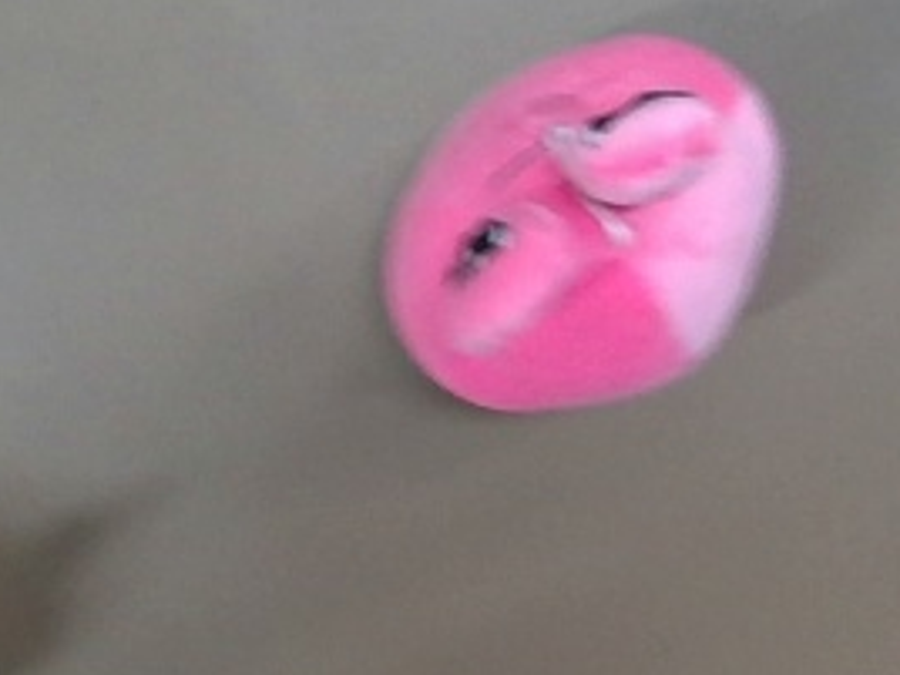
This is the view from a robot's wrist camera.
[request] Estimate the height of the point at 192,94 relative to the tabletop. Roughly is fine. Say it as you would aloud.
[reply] Zero centimetres
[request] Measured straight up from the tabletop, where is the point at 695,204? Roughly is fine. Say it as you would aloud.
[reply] Eight centimetres
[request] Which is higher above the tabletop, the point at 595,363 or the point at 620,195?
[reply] The point at 620,195
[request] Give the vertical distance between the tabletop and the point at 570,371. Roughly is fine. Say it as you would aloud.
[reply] Five centimetres
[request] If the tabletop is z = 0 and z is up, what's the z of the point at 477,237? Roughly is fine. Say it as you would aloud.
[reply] Six centimetres
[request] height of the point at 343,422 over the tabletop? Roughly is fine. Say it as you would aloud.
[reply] Zero centimetres
